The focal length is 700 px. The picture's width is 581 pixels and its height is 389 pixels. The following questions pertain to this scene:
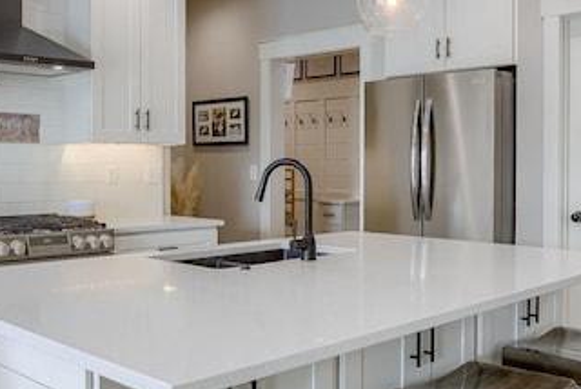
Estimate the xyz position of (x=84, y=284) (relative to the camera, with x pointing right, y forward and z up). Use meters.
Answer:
(-0.55, 1.85, -0.24)

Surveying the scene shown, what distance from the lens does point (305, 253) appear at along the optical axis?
248 cm

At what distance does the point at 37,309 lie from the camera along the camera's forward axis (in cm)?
151

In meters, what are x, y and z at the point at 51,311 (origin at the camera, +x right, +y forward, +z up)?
(-0.52, 1.50, -0.25)

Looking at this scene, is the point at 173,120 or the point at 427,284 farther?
the point at 173,120

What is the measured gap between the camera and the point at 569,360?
218cm

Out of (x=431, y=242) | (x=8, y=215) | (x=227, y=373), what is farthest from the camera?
(x=8, y=215)

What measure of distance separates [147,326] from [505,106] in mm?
3135

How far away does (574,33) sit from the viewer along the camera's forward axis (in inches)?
157

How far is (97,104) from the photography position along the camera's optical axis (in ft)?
12.8

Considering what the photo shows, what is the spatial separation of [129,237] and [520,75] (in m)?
2.38

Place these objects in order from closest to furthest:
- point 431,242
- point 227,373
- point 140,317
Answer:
point 227,373 < point 140,317 < point 431,242

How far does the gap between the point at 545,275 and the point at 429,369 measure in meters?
0.44

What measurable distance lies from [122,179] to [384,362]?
283 cm

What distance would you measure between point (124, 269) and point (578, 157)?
9.27 ft

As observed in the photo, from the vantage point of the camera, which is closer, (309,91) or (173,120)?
(173,120)

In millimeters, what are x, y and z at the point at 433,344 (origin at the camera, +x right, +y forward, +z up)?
(414, 2091, -437)

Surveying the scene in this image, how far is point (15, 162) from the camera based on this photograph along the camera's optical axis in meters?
3.88

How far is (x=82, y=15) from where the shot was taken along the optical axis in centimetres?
393

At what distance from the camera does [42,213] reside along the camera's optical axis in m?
3.99

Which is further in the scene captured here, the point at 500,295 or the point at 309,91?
the point at 309,91

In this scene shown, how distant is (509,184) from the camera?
411 centimetres

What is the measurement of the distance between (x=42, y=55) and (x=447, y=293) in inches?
98.9
